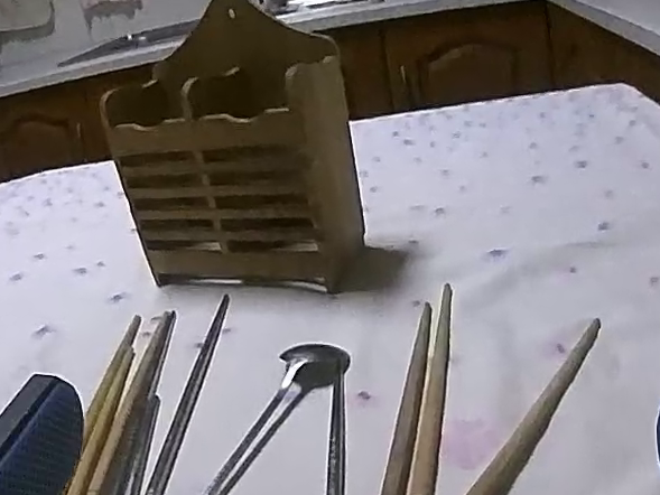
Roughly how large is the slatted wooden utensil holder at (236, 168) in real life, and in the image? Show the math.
Actual span ≈ 18.4 cm
Opposite edges: (209, 5), (249, 280)
Apparent span = √((249 - 209)² + (280 - 5)²) = 278 px
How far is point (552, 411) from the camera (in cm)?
27.6
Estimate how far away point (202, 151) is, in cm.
41.0
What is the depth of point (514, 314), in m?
0.35
